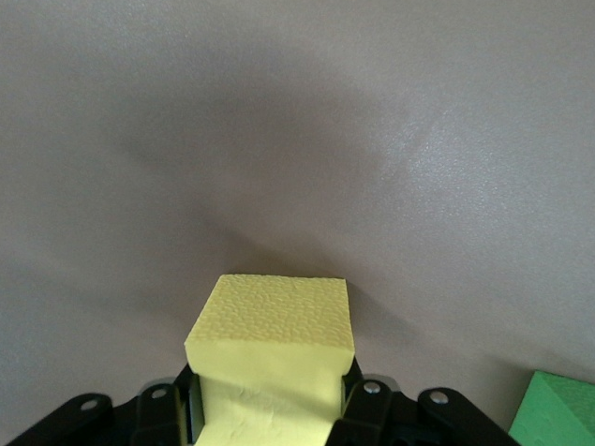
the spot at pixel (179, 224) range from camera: 0.174 metres
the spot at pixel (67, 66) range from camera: 0.160 metres
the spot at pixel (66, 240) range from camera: 0.181 metres
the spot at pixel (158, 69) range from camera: 0.157 metres
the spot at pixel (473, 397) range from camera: 0.184 metres
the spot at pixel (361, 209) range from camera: 0.165 metres
